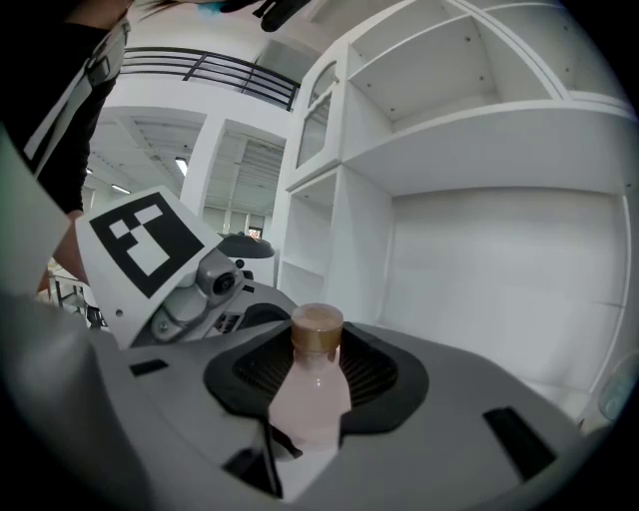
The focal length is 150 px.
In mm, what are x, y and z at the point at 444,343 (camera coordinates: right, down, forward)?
(350, 255, 310)

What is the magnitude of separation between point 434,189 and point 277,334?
48.8cm

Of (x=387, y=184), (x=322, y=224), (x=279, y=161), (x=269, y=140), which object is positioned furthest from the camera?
(x=279, y=161)

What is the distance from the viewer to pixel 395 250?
1.540 ft

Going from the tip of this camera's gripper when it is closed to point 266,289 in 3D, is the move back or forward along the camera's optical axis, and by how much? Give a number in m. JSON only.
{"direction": "forward", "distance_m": 0.040}

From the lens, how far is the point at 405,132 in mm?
188

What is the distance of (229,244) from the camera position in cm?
78.2

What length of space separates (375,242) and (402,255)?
0.12 meters

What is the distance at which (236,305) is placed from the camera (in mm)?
111

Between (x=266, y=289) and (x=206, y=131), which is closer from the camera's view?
(x=266, y=289)

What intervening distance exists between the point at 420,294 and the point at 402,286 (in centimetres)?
6.2

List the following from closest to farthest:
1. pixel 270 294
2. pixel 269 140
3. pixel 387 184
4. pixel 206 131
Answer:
pixel 270 294
pixel 387 184
pixel 206 131
pixel 269 140

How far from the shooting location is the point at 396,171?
0.30 m

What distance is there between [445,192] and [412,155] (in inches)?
8.15

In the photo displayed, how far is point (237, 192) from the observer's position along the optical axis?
3.91m

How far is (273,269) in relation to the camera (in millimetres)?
965

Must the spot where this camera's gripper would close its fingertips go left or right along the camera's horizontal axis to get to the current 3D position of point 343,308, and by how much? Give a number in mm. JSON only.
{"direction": "right", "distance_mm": 70}

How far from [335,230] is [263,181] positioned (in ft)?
12.19

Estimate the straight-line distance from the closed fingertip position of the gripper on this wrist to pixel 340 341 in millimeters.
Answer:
27

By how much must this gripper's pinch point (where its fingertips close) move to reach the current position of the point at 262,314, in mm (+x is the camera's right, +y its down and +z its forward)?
(-43, 1, 15)

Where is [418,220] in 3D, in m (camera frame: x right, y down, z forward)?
(0.305, -0.100, 0.409)

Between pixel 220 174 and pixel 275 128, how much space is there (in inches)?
82.53

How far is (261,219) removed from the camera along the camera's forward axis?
5.62m

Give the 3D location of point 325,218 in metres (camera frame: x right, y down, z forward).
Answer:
(0.029, -0.149, 0.636)

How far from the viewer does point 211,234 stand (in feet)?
0.35

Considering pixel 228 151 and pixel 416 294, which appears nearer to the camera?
pixel 416 294

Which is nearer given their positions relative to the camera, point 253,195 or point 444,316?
point 444,316
